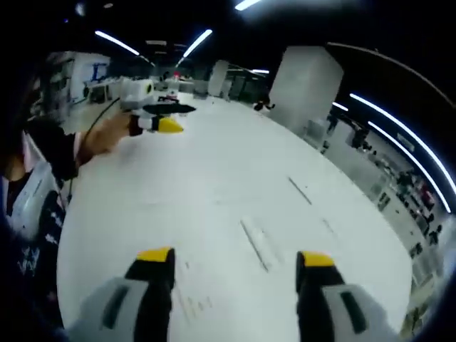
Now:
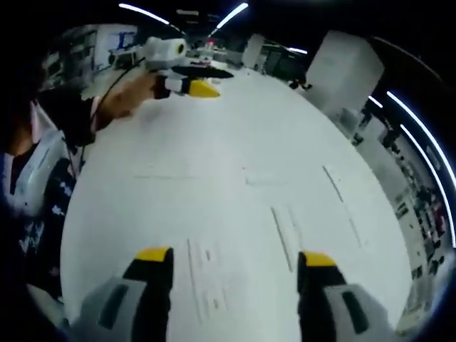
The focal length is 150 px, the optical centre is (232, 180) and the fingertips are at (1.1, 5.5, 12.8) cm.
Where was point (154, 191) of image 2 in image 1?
[136, 216]
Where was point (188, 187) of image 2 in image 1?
[164, 211]
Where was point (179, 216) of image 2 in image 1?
[159, 235]
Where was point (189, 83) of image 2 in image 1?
[157, 121]
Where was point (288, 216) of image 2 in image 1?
[258, 226]
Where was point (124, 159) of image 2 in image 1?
[108, 191]
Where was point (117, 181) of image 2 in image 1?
[104, 210]
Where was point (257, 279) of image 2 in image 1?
[235, 283]
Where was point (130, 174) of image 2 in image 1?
[114, 204]
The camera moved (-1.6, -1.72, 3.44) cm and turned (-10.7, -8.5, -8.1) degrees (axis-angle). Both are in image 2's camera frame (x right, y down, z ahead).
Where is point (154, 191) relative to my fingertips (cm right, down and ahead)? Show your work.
Match in image 1: (136, 216)
Lens distortion: too large to triangulate
Depth by eye ≈ 19.1 cm
Right of the camera ≈ -11.0 cm
Down from the camera ≈ 1.5 cm
Offset = (right, down, depth) − fingertips = (-11.0, 1.5, 19.1) − (1.1, 5.5, 12.8) = (-12.1, -4.0, 6.3) cm
Is that point where the fingertips would close? no
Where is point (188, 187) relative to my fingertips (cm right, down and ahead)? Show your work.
Match in image 1: (164, 211)
Lens distortion: too large to triangulate
Depth by eye ≈ 21.2 cm
Right of the camera ≈ -6.5 cm
Down from the camera ≈ 0.9 cm
Offset = (right, down, depth) − fingertips = (-6.5, 0.9, 21.2) − (1.1, 5.5, 12.8) = (-7.6, -4.6, 8.4) cm
Is that point where the fingertips would close? no
